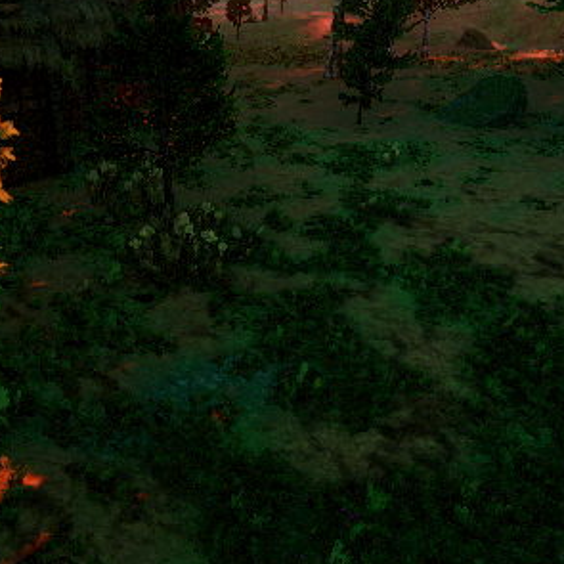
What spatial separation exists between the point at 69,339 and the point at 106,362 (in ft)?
3.25

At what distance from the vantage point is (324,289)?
1169 centimetres

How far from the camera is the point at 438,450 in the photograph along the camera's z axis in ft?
26.8

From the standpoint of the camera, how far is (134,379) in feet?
29.0

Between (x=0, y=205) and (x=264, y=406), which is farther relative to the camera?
(x=0, y=205)

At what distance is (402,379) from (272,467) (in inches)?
106

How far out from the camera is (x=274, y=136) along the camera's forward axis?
21715 millimetres

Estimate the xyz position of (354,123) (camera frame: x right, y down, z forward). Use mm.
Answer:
(2515, -5928, 23429)

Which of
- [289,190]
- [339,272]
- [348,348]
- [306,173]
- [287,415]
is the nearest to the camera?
[287,415]

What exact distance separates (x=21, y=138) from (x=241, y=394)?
10.8 metres

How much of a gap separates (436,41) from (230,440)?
3469cm

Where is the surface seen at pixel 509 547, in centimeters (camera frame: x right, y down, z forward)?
(221, 268, 702)

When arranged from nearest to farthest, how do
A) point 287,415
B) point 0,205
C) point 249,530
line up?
1. point 249,530
2. point 287,415
3. point 0,205

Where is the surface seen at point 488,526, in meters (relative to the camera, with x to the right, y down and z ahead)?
(2.03, 2.51, 7.07)

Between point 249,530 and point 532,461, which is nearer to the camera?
point 249,530

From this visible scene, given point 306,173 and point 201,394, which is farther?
point 306,173

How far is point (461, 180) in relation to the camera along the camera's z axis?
17.6 m

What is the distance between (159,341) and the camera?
9.89 m

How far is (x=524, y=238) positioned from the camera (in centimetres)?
1426

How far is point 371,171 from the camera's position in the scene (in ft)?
60.5

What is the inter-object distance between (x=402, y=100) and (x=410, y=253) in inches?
606

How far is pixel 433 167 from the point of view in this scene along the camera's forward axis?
18.8m

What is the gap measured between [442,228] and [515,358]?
5269mm
